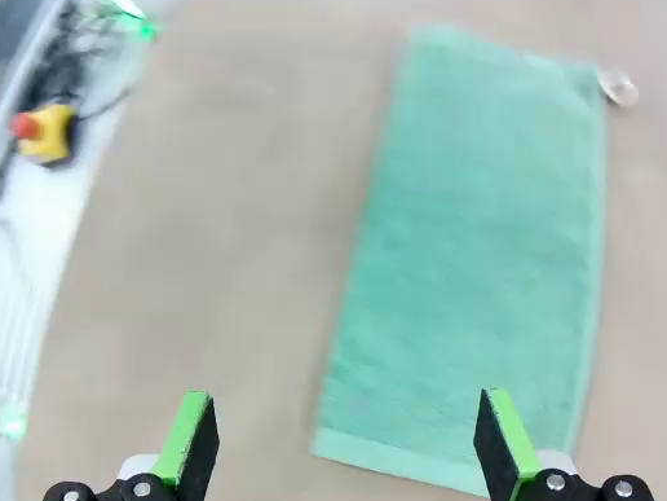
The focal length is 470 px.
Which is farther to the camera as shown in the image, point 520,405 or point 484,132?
point 484,132

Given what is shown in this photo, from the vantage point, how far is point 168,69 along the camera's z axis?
45.1cm

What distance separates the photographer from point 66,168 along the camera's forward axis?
2.090 feet

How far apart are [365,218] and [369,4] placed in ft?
0.75

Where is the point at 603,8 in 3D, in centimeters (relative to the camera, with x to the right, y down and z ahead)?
(25.9, -23.8, 36.1)

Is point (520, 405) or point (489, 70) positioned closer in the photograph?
point (520, 405)

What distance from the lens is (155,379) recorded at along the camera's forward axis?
34.5cm

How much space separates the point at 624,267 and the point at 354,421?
219 millimetres

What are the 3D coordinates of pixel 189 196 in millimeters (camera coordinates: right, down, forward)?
(-124, -48, 391)

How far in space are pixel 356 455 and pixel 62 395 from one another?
27.1 cm

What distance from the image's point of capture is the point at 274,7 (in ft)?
1.46

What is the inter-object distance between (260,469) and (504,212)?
252 millimetres

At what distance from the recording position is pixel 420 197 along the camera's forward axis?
1.113ft

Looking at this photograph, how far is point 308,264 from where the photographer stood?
34.5 cm

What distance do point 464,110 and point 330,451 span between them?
27.5 cm

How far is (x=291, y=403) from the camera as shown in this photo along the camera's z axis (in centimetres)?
31.5

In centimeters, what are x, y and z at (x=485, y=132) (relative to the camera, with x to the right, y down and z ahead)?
(11.7, -9.2, 34.5)

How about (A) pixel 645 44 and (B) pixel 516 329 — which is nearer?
(B) pixel 516 329

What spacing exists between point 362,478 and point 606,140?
311mm

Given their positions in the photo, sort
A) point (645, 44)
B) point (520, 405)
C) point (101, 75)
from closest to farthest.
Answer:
point (520, 405)
point (645, 44)
point (101, 75)

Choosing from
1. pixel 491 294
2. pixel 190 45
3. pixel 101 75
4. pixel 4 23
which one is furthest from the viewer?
pixel 4 23

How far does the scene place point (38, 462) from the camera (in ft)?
1.14

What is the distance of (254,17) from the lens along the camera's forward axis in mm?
445
